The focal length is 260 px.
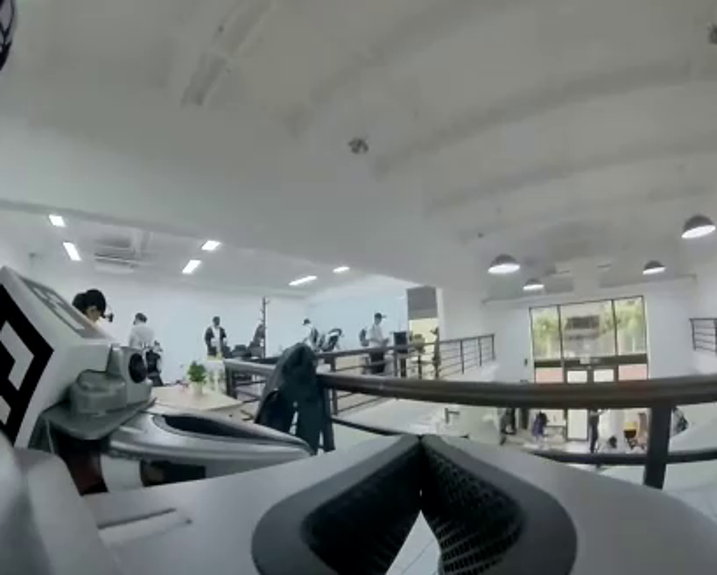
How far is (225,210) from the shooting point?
2.593m

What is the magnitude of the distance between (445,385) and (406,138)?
119.42 inches

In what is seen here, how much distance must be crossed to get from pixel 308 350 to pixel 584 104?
3582 mm

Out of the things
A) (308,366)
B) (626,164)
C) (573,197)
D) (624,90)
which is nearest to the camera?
(308,366)

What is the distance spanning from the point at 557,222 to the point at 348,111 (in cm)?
412.3

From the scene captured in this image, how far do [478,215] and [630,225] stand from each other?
10.421ft

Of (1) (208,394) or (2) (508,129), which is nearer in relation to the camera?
(1) (208,394)

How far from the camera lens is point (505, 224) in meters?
4.392

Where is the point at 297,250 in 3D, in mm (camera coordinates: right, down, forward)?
(-720, -434, 3181)

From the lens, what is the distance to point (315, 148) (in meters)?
3.169

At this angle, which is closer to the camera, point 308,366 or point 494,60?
point 308,366

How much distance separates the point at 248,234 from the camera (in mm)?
2768

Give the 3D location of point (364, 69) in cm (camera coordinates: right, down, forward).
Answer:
(-4.1, -203.0, 212.8)

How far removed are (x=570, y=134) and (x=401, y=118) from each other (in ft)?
6.877

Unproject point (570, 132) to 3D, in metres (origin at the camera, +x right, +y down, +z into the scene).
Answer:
(2.454, -1.978, 2.315)

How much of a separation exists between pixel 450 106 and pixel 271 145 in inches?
78.27

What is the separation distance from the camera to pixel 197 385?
2134 mm

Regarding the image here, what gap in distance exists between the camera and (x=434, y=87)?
7.334ft

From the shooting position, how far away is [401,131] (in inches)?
113.08

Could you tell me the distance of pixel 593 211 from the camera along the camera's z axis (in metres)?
3.458

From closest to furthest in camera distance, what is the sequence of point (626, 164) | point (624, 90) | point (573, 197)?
point (624, 90) → point (626, 164) → point (573, 197)

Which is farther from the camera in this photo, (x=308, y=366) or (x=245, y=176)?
(x=245, y=176)

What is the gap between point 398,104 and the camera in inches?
98.68
